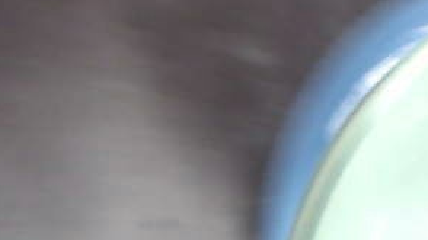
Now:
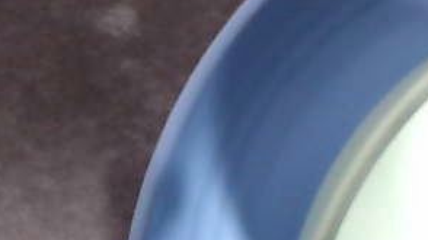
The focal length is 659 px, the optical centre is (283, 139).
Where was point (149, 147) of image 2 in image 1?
[273, 137]
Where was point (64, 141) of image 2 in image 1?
[224, 129]
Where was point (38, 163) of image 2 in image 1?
[207, 142]
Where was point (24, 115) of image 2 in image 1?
[201, 111]
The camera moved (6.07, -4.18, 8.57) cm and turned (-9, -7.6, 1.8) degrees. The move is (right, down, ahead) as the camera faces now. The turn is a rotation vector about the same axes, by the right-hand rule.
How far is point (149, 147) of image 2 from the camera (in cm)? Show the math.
In image 1: (273, 137)
Lens distortion: small
Corrected for the turn = (273, 137) rotated by (9, 7.6, -1.8) degrees = (360, 31)
Disparity in x = 360 - 149 = 211 px
Pixels from centre = 360 - 283 = 77 px
Depth = (focal length · move right - pixels from centre · move ahead) / disparity = (659 · 6.07 - 77 · 8.57) / 211 = (4000.13 - 659.89) / 211 = 3340.24 / 211 = 15.8 cm
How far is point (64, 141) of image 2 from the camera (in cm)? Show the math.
In image 1: (224, 129)
Lens distortion: small
Corrected for the turn = (224, 129) rotated by (9, 7.6, -1.8) degrees = (310, 25)
Disparity in x = 310 - 64 = 246 px
Pixels from centre = 310 - 283 = 27 px
Depth = (focal length · move right - pixels from centre · move ahead) / disparity = (659 · 6.07 - 27 · 8.57) / 246 = (4000.13 - 231.39) / 246 = 3768.74 / 246 = 15.3 cm
